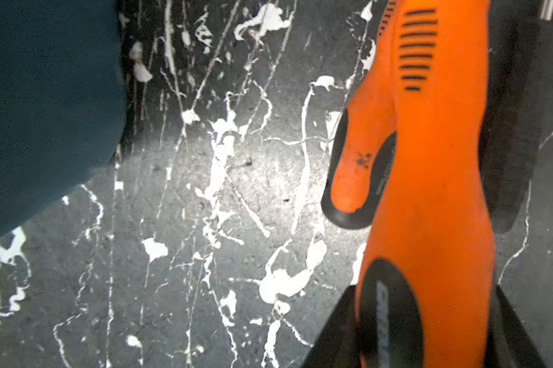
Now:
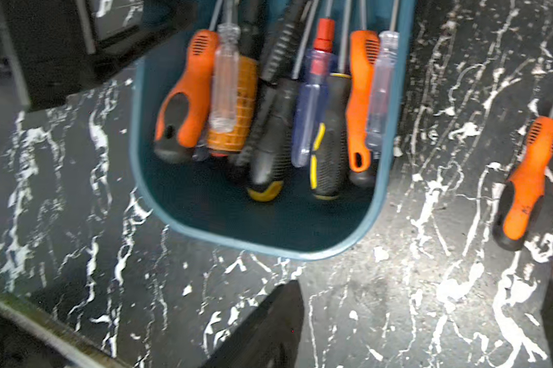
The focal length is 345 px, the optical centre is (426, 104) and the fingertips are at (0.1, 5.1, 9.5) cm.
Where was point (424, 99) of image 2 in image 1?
out of view
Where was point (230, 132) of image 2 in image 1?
out of view
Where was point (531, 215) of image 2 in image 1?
[375, 168]
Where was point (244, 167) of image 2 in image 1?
out of view
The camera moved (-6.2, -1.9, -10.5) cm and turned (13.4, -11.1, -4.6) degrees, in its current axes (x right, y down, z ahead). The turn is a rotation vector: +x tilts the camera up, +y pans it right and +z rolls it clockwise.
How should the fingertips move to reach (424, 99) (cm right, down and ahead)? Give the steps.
In image 1: out of view, so can't triangulate
Depth by eye ~ 25.5 cm
Right of the camera = (x - centre x) * depth / focal length = (424 - 426) * 25.5 / 345 = -0.1 cm
Down from the camera = (y - centre y) * depth / focal length = (99 - 104) * 25.5 / 345 = -0.4 cm
Offset = (right, down, depth) - fingertips = (-0.1, -0.4, 25.5) - (0.1, 5.1, 9.5) = (-0.2, -5.5, 16.0) cm
Would closing now pinch that exact spot? no
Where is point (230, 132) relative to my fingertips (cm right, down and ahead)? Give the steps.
In image 1: out of view, so can't triangulate
Depth by eye ~ 23.3 cm
Right of the camera = (x - centre x) * depth / focal length = (230 - 426) * 23.3 / 345 = -13.2 cm
Down from the camera = (y - centre y) * depth / focal length = (132 - 104) * 23.3 / 345 = 1.9 cm
Offset = (right, down, depth) - fingertips = (-13.2, 1.9, 23.3) - (0.1, 5.1, 9.5) = (-13.3, -3.2, 13.8) cm
Would closing now pinch that exact spot? no
